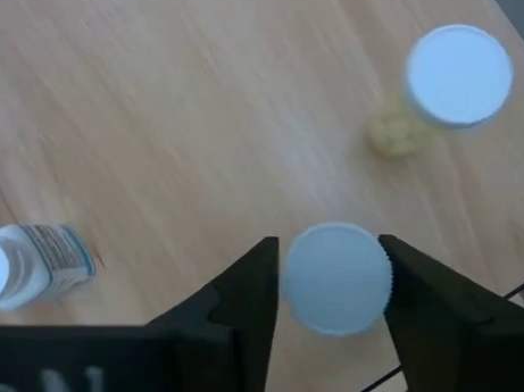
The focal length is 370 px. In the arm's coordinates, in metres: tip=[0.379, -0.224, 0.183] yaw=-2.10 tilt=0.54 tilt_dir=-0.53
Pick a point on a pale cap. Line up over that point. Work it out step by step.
Pale cap: pixel (332, 280)
Spot straight below the gripper: (328, 252)
Gap right in the image: about -0.002 m
Gap up in the image: about -0.006 m
Image right, in the arm's axes = (cos(yaw), sin(yaw)) = (cos(-2.10), sin(-2.10)) = (-0.505, -0.863)
Image up, in the arm's axes = (-sin(yaw), cos(yaw)) = (0.863, -0.505)
Move = gap right * image right + gap up * image up = -0.002 * (-0.505, -0.863) + (-0.006) * (0.863, -0.505) = (-0.004, 0.005) m
Target = tip + move = (0.379, -0.224) + (-0.004, 0.005) = (0.375, -0.219) m
Length of the move = sqrt((-0.004)^2 + 0.005^2) = 0.006 m
Lined up to begin with (within 0.02 m)? 0.006 < 0.02, so yes
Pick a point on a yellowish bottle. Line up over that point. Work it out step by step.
Yellowish bottle: pixel (458, 76)
Spot straight below the gripper: (328, 252)
Gap right in the image: about 0.031 m
Gap up in the image: about 0.042 m
Image right, in the arm's axes = (cos(yaw), sin(yaw)) = (cos(-2.10), sin(-2.10)) = (-0.505, -0.863)
Image up, in the arm's axes = (-sin(yaw), cos(yaw)) = (0.863, -0.505)
Move = gap right * image right + gap up * image up = 0.031 * (-0.505, -0.863) + 0.042 * (0.863, -0.505) = (0.021, -0.048) m
Target = tip + move = (0.379, -0.224) + (0.021, -0.048) = (0.400, -0.272) m
Length of the move = sqrt(0.021^2 + (-0.048)^2) = 0.052 m
Lined up to begin with (within 0.02 m)? 0.052 >= 0.02, so no
